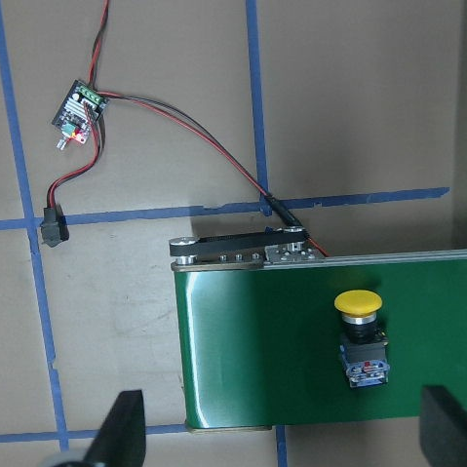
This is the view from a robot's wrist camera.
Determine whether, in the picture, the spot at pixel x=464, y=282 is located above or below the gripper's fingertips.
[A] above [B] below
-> [A] above
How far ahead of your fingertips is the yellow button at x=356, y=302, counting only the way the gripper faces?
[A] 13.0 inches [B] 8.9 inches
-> [B] 8.9 inches
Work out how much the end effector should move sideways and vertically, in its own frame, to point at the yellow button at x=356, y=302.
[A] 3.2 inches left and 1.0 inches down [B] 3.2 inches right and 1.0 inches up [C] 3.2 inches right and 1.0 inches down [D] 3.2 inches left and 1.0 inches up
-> [C] 3.2 inches right and 1.0 inches down
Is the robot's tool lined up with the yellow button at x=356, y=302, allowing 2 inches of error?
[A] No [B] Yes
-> [A] No
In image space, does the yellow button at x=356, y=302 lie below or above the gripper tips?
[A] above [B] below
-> [A] above
